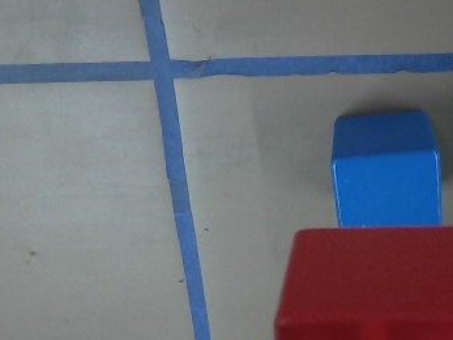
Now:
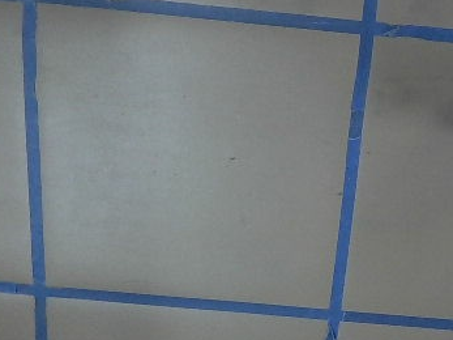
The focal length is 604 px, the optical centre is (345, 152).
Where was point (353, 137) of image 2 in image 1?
[180, 213]
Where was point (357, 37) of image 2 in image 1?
[149, 84]
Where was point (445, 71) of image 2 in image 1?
[286, 115]
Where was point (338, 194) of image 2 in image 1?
[180, 281]
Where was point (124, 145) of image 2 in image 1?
out of view
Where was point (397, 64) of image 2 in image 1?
[216, 114]
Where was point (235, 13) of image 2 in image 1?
out of view
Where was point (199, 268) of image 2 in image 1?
out of view
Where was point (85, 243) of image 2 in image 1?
out of view
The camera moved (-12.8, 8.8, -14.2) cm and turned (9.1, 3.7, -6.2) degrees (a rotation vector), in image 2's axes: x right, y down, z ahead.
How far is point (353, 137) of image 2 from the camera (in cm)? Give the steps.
Same point in image 1: (180, 213)
Lens distortion: small
Corrected for the turn = (180, 213) rotated by (-9.1, -3.7, 6.2) degrees = (121, 293)
Shift in x = 121 - 353 = -232 px
Pixels from centre = 121 - 345 = -224 px
Depth = (focal length * move right - pixels from centre * move ahead) / shift = (604 * (-12.8) - (-224) * (-14.2)) / (-232) = (-7731.2 - 3180.8) / (-232) = -10912 / (-232) = 47.0 cm
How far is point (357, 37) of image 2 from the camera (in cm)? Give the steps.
Same point in image 1: (149, 84)
Lens distortion: small
Corrected for the turn = (149, 84) rotated by (-9.1, -3.7, 6.2) degrees = (110, 156)
Shift in x = 110 - 357 = -247 px
Pixels from centre = 110 - 345 = -235 px
Depth = (focal length * move right - pixels from centre * move ahead) / shift = (604 * (-12.8) - (-235) * (-14.2)) / (-247) = (-7731.2 - 3337) / (-247) = -11068.2 / (-247) = 44.8 cm
